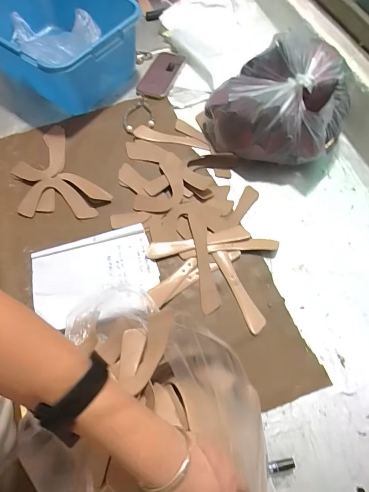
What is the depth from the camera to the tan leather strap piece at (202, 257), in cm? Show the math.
Opposite edges: (198, 215), (212, 312)
Real span across the view ≈ 18.2 cm
Span in the image = √((212 - 198)² + (312 - 215)²) = 98 px
Focal length ≈ 330 px
Distance = focal length × real span / span in the image = 330 × 18.2 / 98 = 61.3 cm
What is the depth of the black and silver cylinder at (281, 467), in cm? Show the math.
Opposite edges: (267, 469), (294, 462)
Real span across the view ≈ 4.0 cm
Span in the image = √((294 - 267)² + (469 - 462)²) = 28 px
Distance = focal length × real span / span in the image = 330 × 4.0 / 28 = 47.1 cm
